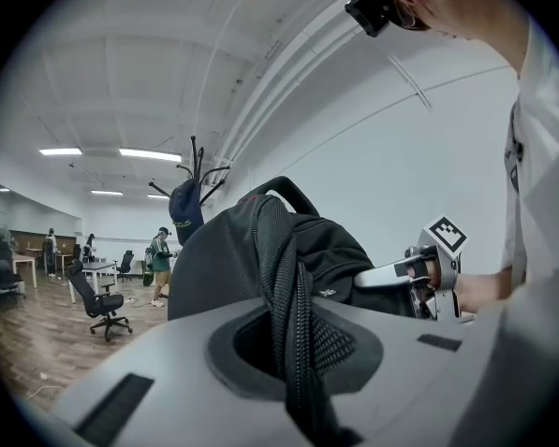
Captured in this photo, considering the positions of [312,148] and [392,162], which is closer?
[392,162]

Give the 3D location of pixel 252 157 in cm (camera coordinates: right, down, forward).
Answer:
(-51.1, -123.2, 249.1)

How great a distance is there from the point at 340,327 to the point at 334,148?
1.34 m

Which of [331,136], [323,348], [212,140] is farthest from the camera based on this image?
[212,140]

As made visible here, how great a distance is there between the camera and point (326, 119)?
45.79 inches

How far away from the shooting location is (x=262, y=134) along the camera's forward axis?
2216 millimetres

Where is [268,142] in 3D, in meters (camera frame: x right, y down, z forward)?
(-0.183, -1.267, 2.043)

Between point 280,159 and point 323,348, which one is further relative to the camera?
point 280,159

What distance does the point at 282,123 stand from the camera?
1767 millimetres

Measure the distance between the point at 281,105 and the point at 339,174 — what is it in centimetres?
167.1

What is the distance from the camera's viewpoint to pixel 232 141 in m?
1.91

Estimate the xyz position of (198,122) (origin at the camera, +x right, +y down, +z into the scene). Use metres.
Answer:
(-1.593, -1.994, 2.245)

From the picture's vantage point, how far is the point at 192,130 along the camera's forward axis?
239.6 cm

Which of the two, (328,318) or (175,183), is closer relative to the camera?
(328,318)

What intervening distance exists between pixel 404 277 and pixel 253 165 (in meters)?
2.65

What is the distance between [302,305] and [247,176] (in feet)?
9.12

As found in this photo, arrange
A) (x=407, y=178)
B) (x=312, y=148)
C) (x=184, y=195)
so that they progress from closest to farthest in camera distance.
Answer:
(x=184, y=195), (x=407, y=178), (x=312, y=148)

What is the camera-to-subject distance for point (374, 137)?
2.666 ft

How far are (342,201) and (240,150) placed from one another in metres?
1.81

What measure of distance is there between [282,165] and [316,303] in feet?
5.94

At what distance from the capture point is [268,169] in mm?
1988

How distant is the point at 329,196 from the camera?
1142mm

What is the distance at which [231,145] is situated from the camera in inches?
78.86
